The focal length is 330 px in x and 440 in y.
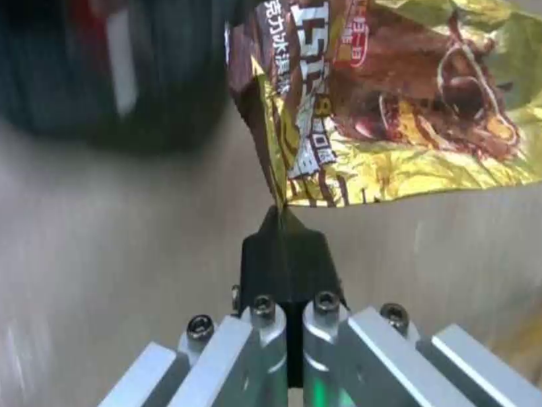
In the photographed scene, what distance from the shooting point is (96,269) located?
15.44 inches

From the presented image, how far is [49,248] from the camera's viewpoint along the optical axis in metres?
0.41

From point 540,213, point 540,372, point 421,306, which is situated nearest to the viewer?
point 540,372

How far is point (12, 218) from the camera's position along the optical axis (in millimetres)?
447

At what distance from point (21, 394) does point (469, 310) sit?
0.46 meters

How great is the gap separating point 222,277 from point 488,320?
27.5 cm

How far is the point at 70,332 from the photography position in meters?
0.35

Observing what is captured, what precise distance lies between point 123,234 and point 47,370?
14.0cm

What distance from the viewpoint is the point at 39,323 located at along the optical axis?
358 millimetres

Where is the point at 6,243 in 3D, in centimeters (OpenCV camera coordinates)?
(-36.0, 4.1, 42.2)

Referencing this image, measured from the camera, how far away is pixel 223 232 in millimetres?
410

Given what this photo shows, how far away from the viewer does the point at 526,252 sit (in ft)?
1.21

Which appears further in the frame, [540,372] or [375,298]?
[375,298]

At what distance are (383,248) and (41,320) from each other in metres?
0.40

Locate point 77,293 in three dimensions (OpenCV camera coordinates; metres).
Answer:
(-0.230, 0.080, 0.376)

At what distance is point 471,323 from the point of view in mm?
331

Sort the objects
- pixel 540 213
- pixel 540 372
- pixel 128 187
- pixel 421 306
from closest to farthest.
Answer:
pixel 540 372 → pixel 421 306 → pixel 540 213 → pixel 128 187

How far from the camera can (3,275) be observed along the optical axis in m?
0.39

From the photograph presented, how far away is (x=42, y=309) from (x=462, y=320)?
0.46m

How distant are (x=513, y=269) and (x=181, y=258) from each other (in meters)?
0.37

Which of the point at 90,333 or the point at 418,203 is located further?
the point at 418,203

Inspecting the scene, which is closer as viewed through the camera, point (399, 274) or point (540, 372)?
point (540, 372)

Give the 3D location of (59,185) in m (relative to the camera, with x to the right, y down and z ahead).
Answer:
(-0.323, -0.021, 0.477)
